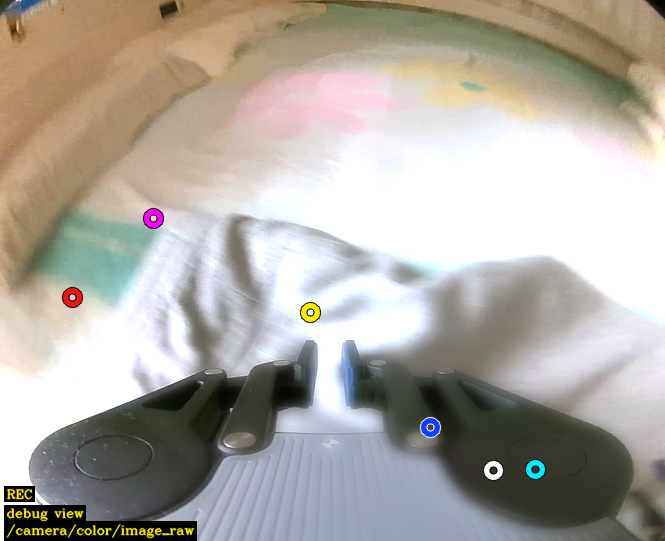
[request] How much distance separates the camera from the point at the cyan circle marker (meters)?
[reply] 0.045 meters
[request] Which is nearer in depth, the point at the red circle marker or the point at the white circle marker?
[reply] the point at the white circle marker
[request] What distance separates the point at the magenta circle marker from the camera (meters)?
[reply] 0.332 meters
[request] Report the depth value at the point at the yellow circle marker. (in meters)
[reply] 0.223 meters
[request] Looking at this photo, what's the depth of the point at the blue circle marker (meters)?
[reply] 0.066 meters
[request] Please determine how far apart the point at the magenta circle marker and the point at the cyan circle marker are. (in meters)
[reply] 0.406 meters
